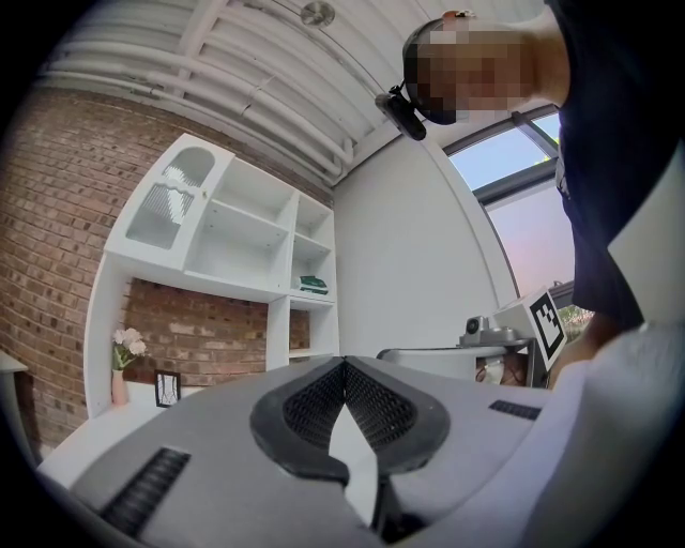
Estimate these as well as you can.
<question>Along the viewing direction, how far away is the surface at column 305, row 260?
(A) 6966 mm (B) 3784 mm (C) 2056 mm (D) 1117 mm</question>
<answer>(D) 1117 mm</answer>
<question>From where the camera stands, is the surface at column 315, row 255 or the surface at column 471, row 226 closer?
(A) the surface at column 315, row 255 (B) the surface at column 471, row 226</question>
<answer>(B) the surface at column 471, row 226</answer>
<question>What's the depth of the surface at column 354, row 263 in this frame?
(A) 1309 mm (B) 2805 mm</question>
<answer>(A) 1309 mm</answer>
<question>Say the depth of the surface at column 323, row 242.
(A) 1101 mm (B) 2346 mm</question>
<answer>(A) 1101 mm</answer>
